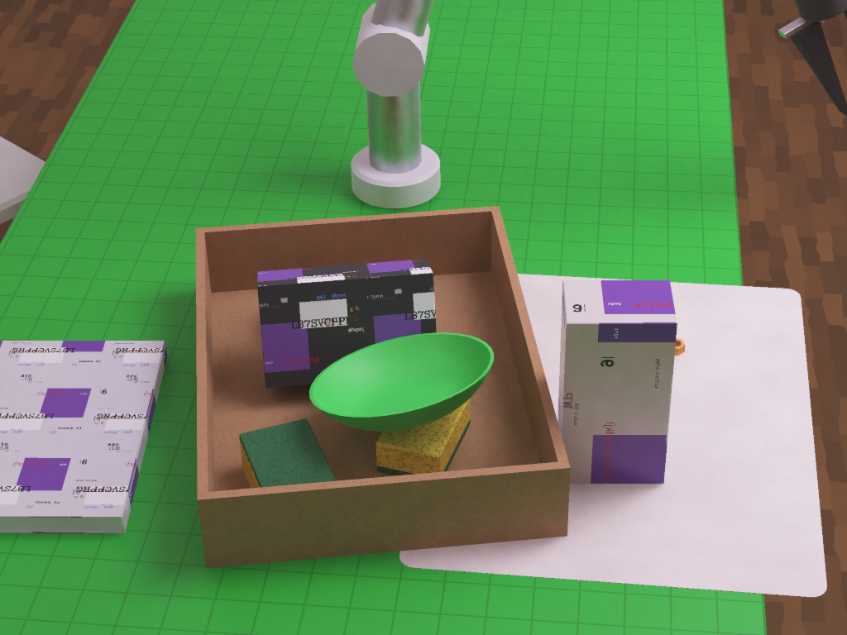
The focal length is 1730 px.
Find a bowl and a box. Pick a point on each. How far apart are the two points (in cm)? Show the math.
Bowl: pixel (403, 381), depth: about 155.1 cm
Box: pixel (616, 379), depth: about 142.7 cm
Offset across the image: about 17.7 cm
Depth offset = 155.1 - 142.7 = 12.4 cm
Distance = sqrt(offset across the image^2 + depth offset^2) = sqrt(17.7^2 + 12.4^2) = 21.6 cm
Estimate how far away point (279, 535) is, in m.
1.407
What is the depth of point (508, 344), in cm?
165.6
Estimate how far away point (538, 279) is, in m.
1.748
